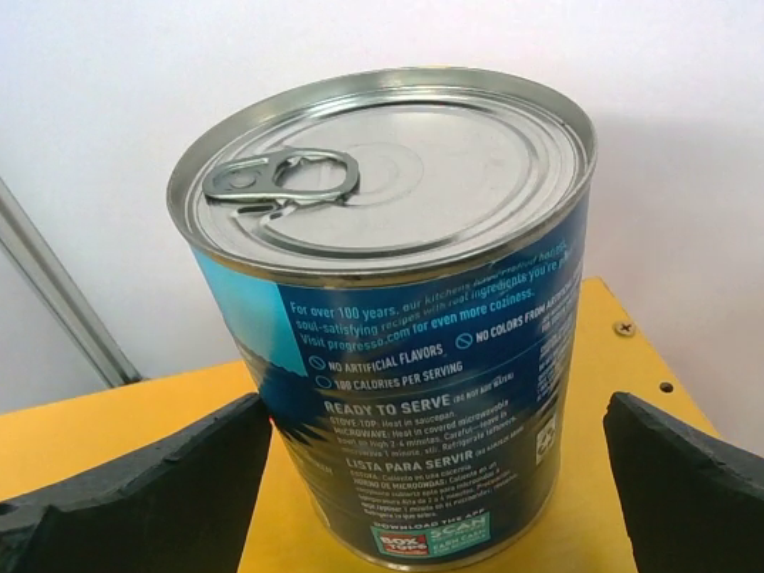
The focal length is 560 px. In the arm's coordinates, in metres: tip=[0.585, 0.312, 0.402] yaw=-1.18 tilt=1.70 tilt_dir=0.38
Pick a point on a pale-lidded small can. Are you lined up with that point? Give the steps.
Pale-lidded small can: pixel (380, 223)
Spot straight below the gripper: (437, 403)
Offset right in the image ≈ -0.004 m
Offset up in the image ≈ -0.013 m (measured parallel to the ground, though from here the point appears above the landing spot)
Image right, in the arm's axes = (cos(yaw), sin(yaw)) = (cos(-1.18), sin(-1.18)) = (0.381, -0.925)
Image up, in the arm's axes = (-sin(yaw), cos(yaw)) = (0.925, 0.381)
Move = offset right × image right + offset up × image up = -0.004 × (0.381, -0.925) + (-0.013) × (0.925, 0.381) = (-0.014, -0.001) m
Goal = tip + move = (0.585, 0.312) + (-0.014, -0.001) = (0.571, 0.311) m
Distance to move = √((-0.014)² + (-0.001)²) = 0.014 m
Lined up (within 0.02 m)? 0.014 < 0.02, so yes
